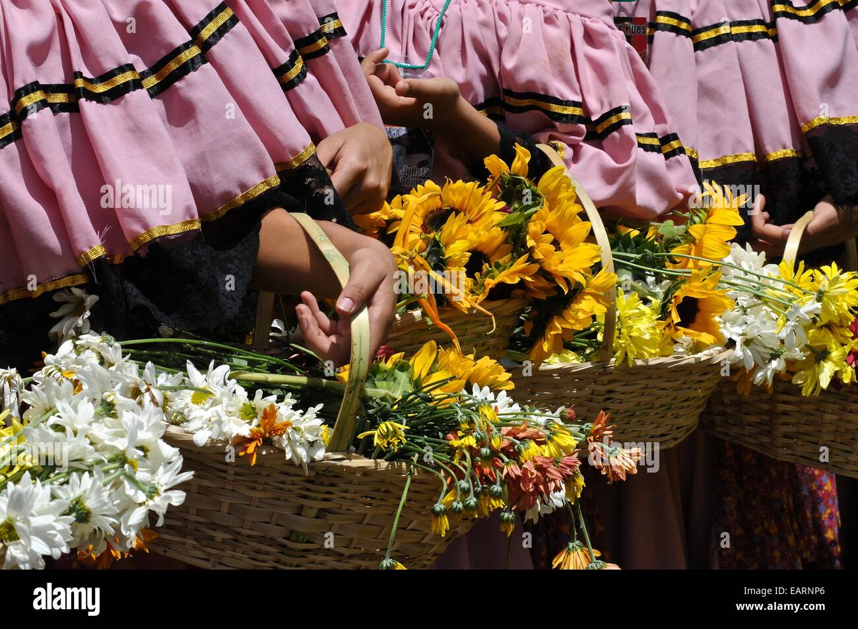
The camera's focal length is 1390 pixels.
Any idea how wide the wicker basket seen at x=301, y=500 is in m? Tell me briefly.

Just about 0.32 m.

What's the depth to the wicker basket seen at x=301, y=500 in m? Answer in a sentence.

That's 1.26 m.

